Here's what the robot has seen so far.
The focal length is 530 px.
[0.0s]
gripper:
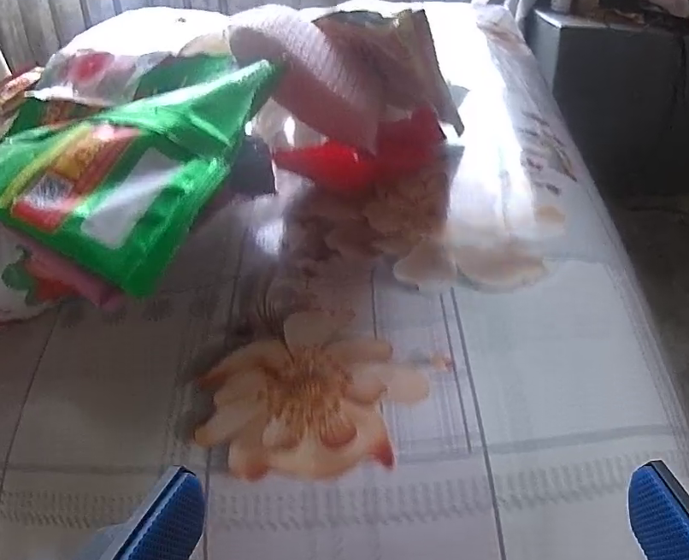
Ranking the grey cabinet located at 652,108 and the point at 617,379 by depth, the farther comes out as the grey cabinet located at 652,108.
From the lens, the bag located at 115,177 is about twenty centimetres away.
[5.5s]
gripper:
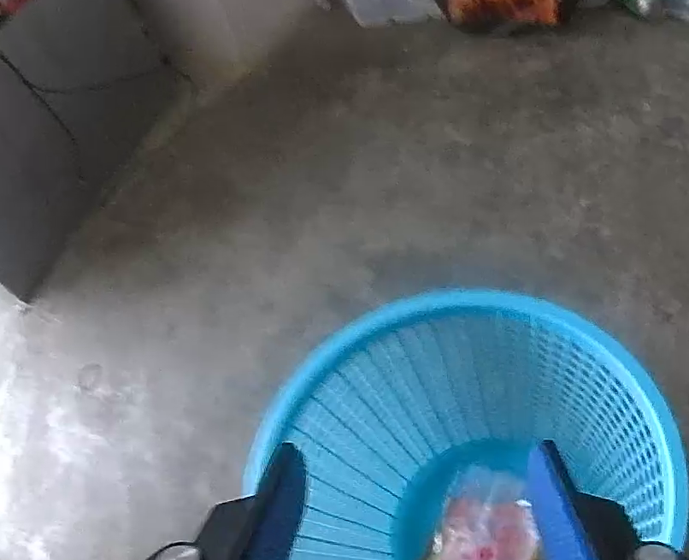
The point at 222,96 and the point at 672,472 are one hundred two centimetres apart.
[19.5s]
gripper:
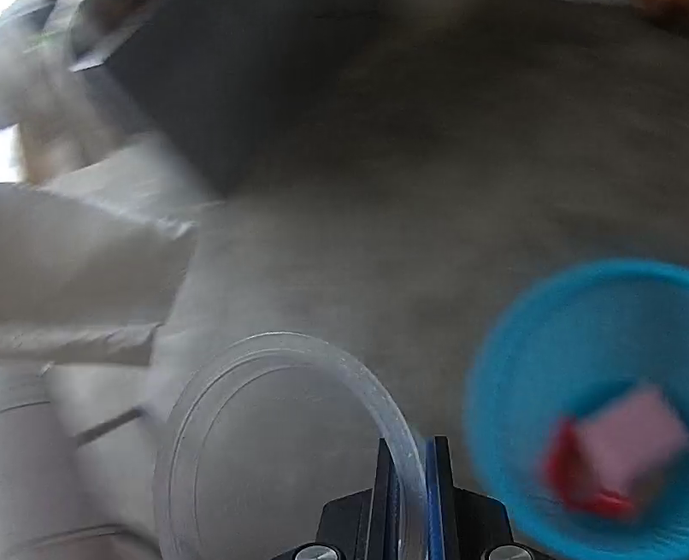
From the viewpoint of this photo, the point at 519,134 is eighty-one centimetres away.
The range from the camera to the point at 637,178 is sixty-seven centimetres.
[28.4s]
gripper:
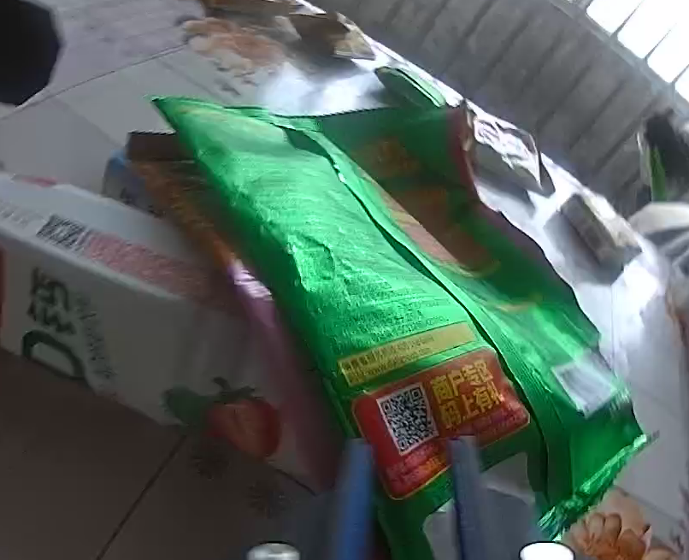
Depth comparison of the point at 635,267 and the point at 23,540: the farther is the point at 635,267.
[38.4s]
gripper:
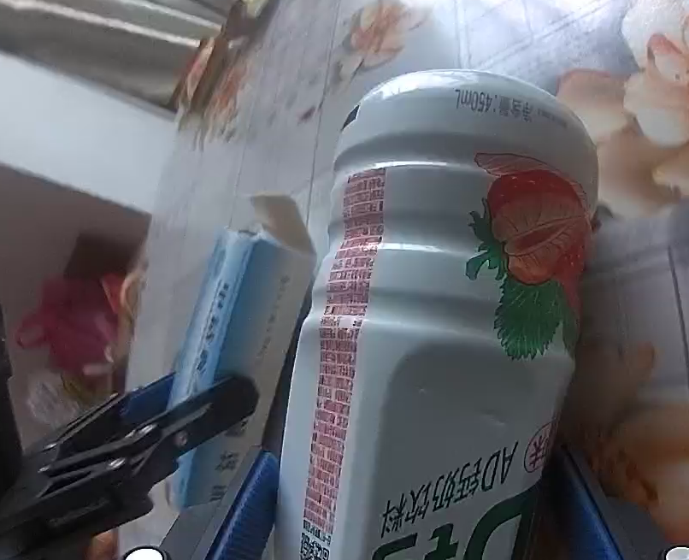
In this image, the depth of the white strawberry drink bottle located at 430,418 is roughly nine centimetres.
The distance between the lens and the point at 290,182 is twenty-nine centimetres.
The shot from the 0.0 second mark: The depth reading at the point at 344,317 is twenty-three centimetres.
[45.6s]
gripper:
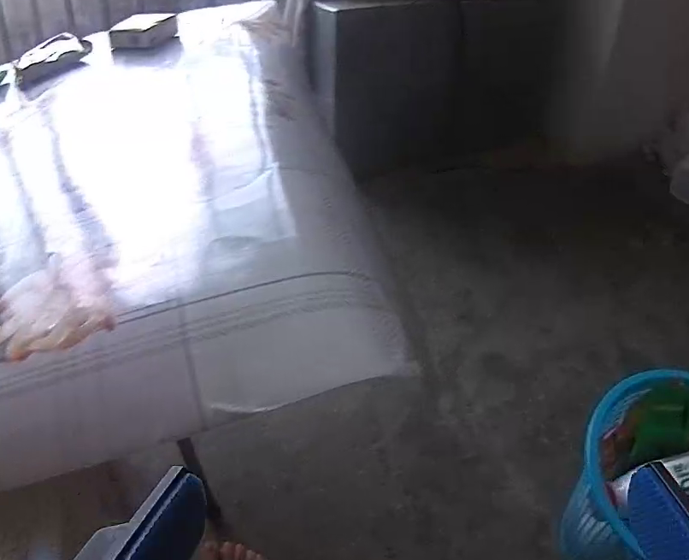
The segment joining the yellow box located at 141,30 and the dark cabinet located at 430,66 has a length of sixty-eight centimetres.
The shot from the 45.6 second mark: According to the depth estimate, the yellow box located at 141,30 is fifty centimetres from the camera.
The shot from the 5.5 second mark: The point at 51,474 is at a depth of sixty-three centimetres.
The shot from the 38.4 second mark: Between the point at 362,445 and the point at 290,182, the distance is twenty-two centimetres.
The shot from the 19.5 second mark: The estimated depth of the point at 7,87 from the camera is one hundred seventy centimetres.
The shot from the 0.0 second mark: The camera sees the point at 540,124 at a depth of thirty-four centimetres.
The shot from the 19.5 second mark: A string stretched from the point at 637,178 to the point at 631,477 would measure forty-four centimetres.
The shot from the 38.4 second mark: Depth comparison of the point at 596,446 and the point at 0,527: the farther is the point at 0,527.
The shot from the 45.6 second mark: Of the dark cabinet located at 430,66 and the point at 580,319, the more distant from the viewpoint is the dark cabinet located at 430,66.
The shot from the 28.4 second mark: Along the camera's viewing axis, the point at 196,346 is sixteen centimetres out.
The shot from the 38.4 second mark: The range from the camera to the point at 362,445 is nine centimetres.
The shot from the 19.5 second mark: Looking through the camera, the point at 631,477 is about forty-five centimetres away.
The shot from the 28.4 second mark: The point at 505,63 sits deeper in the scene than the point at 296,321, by one hundred seventy-five centimetres.
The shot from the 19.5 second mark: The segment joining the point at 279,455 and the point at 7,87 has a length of two hundred twenty-three centimetres.
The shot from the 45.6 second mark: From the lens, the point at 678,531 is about seven centimetres away.
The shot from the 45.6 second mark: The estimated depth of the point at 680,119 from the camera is one hundred twenty-three centimetres.
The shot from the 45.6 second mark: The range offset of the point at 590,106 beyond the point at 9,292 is ninety-one centimetres.
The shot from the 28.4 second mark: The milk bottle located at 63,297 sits fifteen centimetres from the camera.
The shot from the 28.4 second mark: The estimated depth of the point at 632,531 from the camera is twenty-three centimetres.
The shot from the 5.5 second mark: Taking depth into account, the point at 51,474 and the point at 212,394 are thirty centimetres apart.
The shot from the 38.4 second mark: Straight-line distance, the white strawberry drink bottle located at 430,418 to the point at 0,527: twenty centimetres.
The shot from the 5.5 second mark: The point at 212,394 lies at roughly sixty-one centimetres from the camera.
